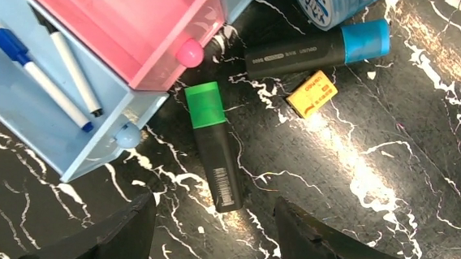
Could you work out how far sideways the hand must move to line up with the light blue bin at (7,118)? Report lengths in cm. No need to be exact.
14 centimeters to the left.

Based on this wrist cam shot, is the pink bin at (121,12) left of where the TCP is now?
Yes.

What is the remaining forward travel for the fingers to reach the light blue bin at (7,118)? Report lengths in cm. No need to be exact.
About 7 centimeters.

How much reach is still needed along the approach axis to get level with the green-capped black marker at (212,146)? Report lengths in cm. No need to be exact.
About 9 centimeters.

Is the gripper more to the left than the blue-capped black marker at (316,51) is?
Yes.

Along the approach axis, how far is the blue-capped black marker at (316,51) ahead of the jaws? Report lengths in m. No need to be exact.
About 0.13 meters.

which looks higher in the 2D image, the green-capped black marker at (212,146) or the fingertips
The green-capped black marker at (212,146).

